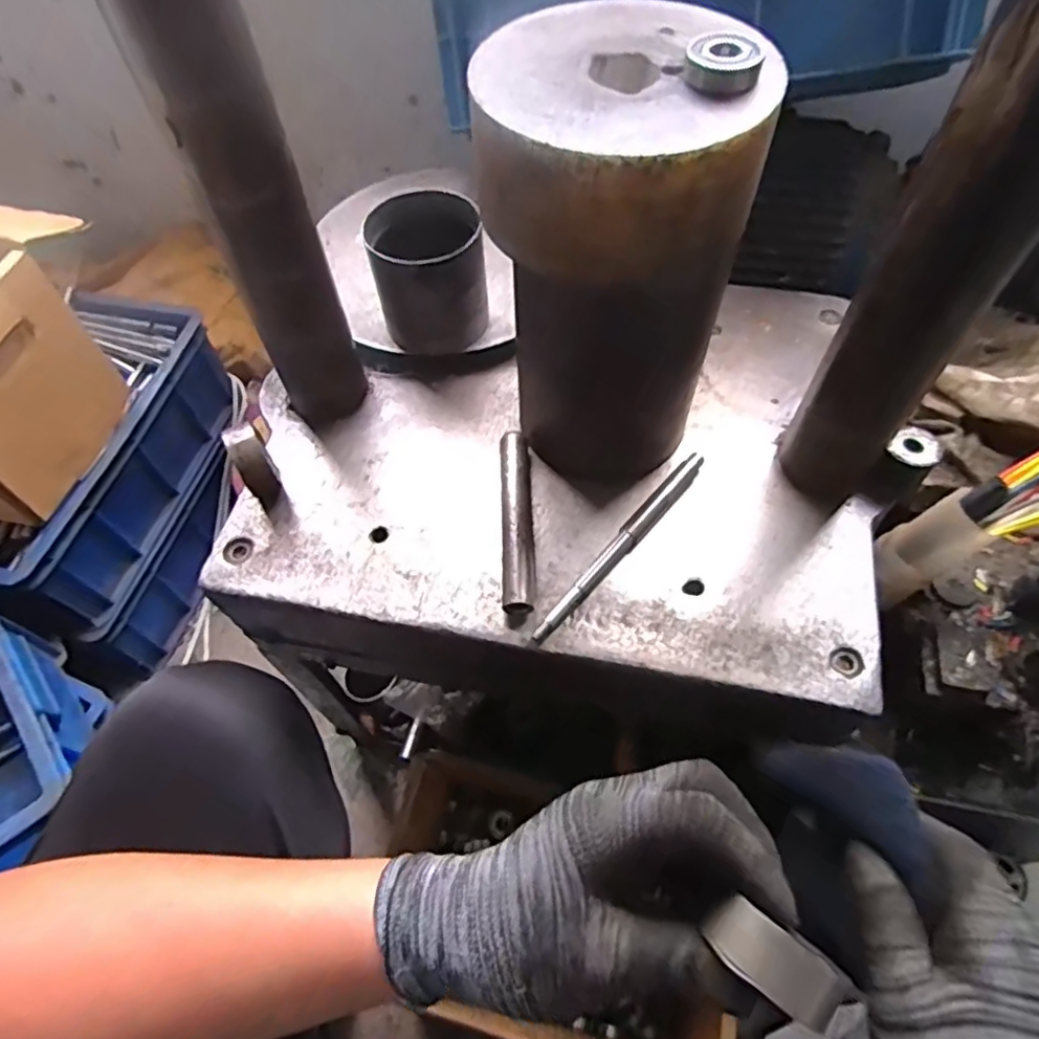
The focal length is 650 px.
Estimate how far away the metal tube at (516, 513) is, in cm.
46.9
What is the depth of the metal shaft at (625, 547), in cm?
45.7
